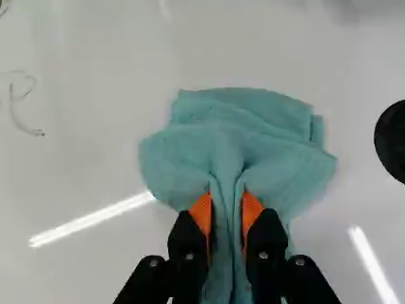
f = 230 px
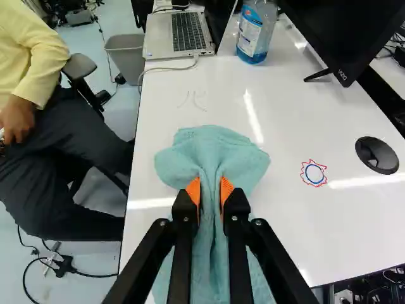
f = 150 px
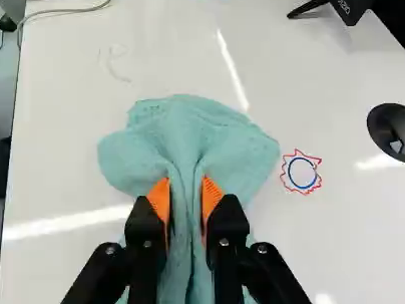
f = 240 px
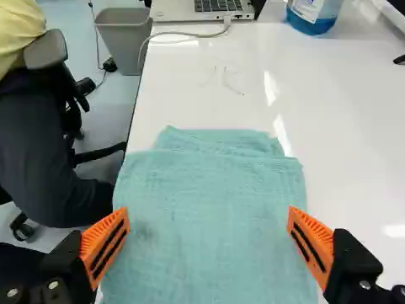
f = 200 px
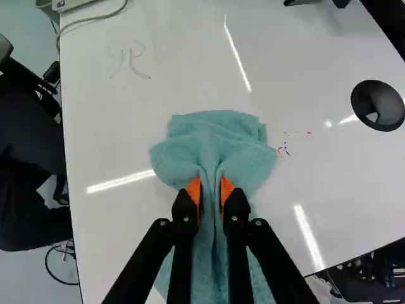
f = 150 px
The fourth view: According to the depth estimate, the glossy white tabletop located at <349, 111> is 0.292 m from the camera.
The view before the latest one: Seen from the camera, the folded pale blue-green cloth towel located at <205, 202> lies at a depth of 0.204 m.
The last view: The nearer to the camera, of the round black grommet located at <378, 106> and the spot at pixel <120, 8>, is the round black grommet located at <378, 106>.
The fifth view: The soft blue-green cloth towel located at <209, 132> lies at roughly 0.226 m from the camera.
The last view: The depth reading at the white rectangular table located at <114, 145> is 0.240 m.
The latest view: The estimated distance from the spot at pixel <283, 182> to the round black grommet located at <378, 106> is 0.199 m.
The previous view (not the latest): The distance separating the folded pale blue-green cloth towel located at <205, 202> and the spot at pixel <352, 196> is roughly 0.160 m.
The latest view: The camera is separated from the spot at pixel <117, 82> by 0.264 m.
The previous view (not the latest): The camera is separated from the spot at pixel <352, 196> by 0.214 m.
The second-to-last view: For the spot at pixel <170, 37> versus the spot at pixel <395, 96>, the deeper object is the spot at pixel <170, 37>.
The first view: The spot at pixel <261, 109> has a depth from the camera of 0.224 m.
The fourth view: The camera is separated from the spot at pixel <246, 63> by 0.362 m.
